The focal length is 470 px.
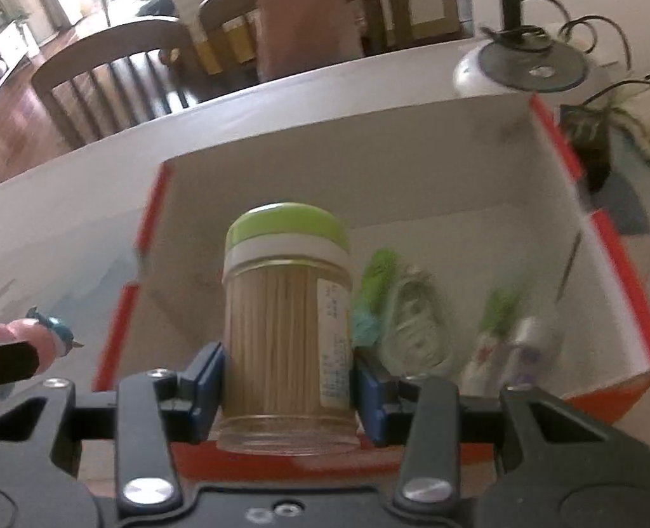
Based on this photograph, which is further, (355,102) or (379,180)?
(355,102)

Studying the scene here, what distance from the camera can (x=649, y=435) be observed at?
0.767 ft

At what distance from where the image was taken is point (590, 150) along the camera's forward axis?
334mm

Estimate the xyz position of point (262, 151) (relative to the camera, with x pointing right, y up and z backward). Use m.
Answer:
(-0.044, 0.080, -0.332)

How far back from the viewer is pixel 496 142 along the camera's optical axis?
1.059 feet

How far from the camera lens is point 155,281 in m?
0.294

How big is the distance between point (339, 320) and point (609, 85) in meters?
0.448

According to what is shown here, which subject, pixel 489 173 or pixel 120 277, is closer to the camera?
pixel 489 173

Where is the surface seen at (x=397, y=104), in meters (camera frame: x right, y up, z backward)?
(0.081, 0.172, -0.492)

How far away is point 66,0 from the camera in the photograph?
142.32 inches

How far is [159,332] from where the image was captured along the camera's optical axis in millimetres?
288

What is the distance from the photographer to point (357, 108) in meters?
0.502

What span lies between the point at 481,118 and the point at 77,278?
1.309 feet

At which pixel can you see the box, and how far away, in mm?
[629,307], 191 mm

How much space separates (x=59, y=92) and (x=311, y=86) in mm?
772

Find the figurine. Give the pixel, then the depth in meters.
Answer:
(36, 334), 0.205 meters

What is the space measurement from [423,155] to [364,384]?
25.1 centimetres

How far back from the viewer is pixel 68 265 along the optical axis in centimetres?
45.1

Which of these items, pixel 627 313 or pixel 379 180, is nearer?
pixel 627 313

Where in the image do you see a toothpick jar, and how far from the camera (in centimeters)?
[287,312], 12.5 centimeters
